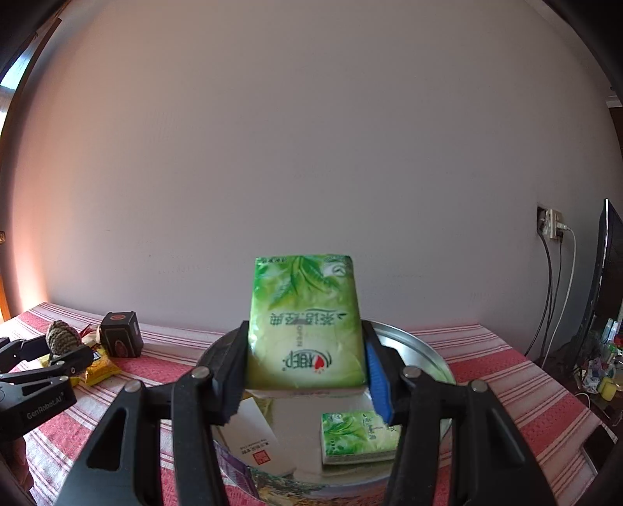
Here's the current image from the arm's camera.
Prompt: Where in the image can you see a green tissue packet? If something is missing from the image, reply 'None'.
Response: (305, 322)

